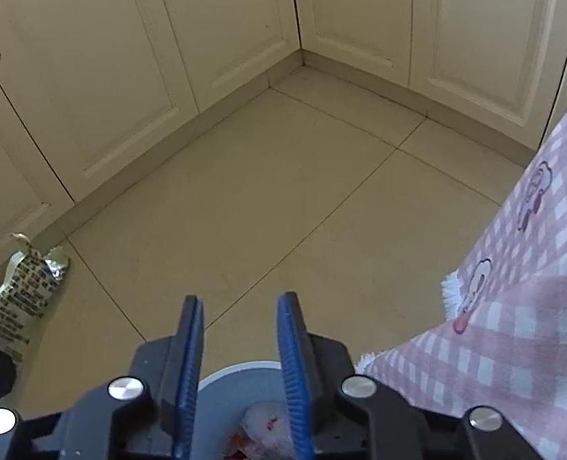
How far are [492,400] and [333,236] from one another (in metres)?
0.805

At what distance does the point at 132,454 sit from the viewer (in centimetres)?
6.5

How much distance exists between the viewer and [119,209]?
106.8cm

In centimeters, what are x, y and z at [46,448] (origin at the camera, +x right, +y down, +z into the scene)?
(-4.3, 4.3, 6.3)

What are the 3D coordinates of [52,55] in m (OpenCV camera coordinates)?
(-0.480, -0.366, 0.735)

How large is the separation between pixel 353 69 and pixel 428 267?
0.685 m

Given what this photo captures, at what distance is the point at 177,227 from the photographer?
1020 mm

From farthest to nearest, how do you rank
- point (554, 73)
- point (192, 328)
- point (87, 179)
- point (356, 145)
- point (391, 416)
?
point (356, 145), point (87, 179), point (554, 73), point (192, 328), point (391, 416)

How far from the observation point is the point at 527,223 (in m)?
0.281

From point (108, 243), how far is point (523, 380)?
40.16 inches

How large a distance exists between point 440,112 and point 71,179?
101.1 cm

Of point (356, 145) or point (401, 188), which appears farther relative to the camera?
point (356, 145)

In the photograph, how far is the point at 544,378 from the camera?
5.10 inches

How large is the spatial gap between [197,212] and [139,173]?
0.223 m

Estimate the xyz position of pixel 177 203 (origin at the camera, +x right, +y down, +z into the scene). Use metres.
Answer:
(-0.272, -0.069, 1.064)

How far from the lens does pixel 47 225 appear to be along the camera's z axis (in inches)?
37.68

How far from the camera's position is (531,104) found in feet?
2.825

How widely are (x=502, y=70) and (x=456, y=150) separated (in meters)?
0.273

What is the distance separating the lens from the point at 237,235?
98.8 cm

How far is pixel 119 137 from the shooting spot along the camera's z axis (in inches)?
39.11

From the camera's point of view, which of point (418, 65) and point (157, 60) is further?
point (418, 65)

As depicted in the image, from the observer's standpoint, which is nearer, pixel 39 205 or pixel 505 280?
pixel 505 280

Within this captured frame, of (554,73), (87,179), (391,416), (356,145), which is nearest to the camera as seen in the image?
(391,416)
